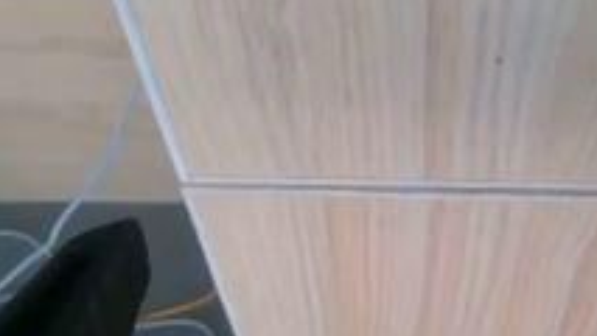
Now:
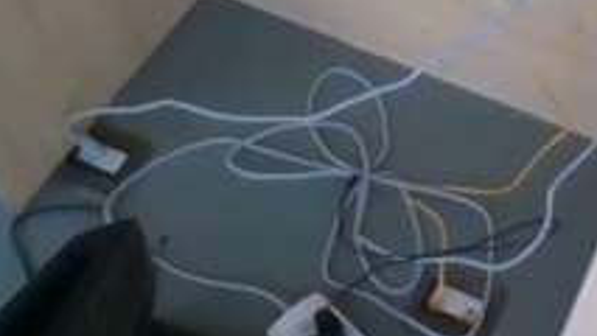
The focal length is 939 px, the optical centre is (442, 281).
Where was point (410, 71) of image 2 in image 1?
[67, 205]
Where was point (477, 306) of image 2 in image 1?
out of view
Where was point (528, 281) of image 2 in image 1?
out of view
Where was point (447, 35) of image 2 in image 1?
[85, 161]
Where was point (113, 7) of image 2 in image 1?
out of view
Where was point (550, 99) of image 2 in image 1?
hidden
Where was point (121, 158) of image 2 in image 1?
out of view
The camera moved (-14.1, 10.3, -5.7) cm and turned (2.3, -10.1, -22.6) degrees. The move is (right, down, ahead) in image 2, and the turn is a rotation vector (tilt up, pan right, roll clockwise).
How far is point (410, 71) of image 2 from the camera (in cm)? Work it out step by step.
Same point in image 1: (67, 205)
Lens distortion: small
Corrected for the turn = (67, 205) rotated by (-2.3, 10.1, 22.6) degrees = (292, 145)
Parallax in x = 292 − 410 = -118 px
Pixels from centre = 292 − 442 = -150 px
Depth = (focal length × move right − pixels from centre × move ahead) ÷ parallax = (939 × (-14.1) − (-150) × (-5.7)) ÷ (-118) = (-13239.9 − 855) ÷ (-118) = -14094.9 ÷ (-118) = 119.4 cm
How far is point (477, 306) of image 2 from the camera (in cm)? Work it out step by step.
Same point in image 1: out of view, so can't triangulate
Depth by eye ≈ 106.5 cm
